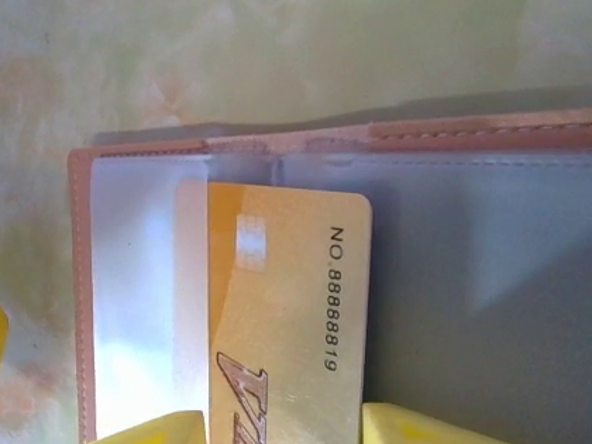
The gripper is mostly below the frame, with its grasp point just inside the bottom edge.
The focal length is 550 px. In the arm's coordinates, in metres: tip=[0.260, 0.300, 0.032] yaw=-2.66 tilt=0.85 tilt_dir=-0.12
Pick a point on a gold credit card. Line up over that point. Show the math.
Gold credit card: at (289, 330)
Where the gripper would land: (313, 419)
Gap right in the image ~ -0.006 m
Gap up in the image ~ 0.015 m
Image right, in the arm's axes = (cos(yaw), sin(yaw)) = (cos(-2.66), sin(-2.66)) = (-0.886, -0.463)
Image up, in the arm's axes = (-sin(yaw), cos(yaw)) = (0.463, -0.886)
Move = gap right * image right + gap up * image up = -0.006 * (-0.886, -0.463) + 0.015 * (0.463, -0.886) = (0.012, -0.011) m
New position = tip + move = (0.260, 0.300) + (0.012, -0.011) = (0.272, 0.289) m
Length of the move = sqrt(0.012**2 + (-0.011)**2) = 0.016 m
Lined up to begin with (within 0.02 m)? 0.016 < 0.02, so yes
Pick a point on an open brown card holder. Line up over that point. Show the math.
Open brown card holder: at (522, 288)
Where the gripper would land: (313, 419)
Gap right in the image ~ 0.033 m
Gap up in the image ~ 0.024 m
Image right, in the arm's axes = (cos(yaw), sin(yaw)) = (cos(-2.66), sin(-2.66)) = (-0.886, -0.463)
Image up, in the arm's axes = (-sin(yaw), cos(yaw)) = (0.463, -0.886)
Move = gap right * image right + gap up * image up = 0.033 * (-0.886, -0.463) + 0.024 * (0.463, -0.886) = (-0.018, -0.037) m
New position = tip + move = (0.260, 0.300) + (-0.018, -0.037) = (0.242, 0.263) m
Length of the move = sqrt((-0.018)**2 + (-0.037)**2) = 0.041 m
Lined up to begin with (within 0.02 m)? 0.041 >= 0.02, so no
